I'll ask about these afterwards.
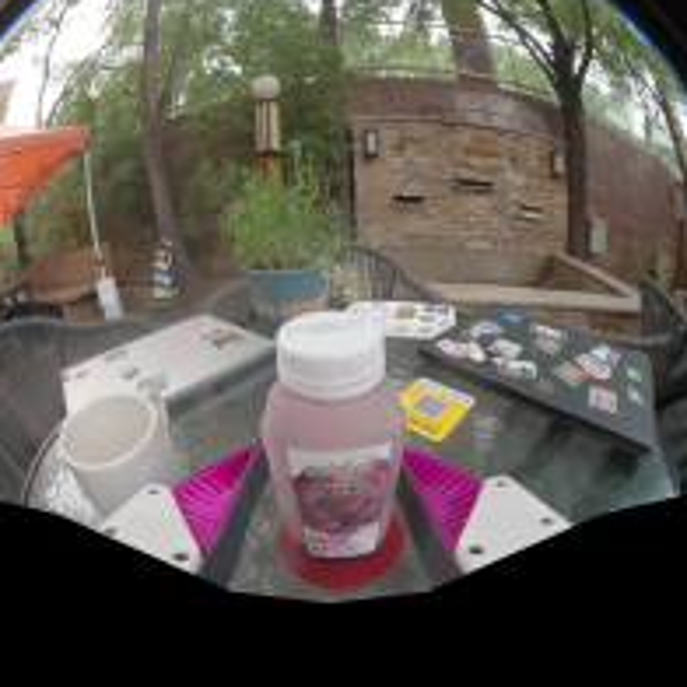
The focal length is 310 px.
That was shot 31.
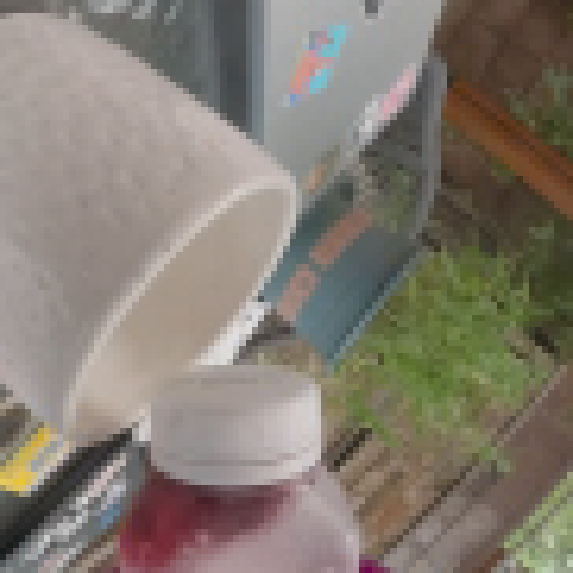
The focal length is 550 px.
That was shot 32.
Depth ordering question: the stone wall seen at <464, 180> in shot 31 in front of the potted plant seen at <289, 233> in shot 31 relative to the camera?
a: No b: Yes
a
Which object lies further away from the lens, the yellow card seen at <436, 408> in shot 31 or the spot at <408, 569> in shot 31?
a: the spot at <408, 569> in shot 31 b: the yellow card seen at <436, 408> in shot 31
b
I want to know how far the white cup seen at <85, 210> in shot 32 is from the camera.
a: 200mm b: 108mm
b
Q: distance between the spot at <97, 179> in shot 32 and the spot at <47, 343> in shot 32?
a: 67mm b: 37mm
b
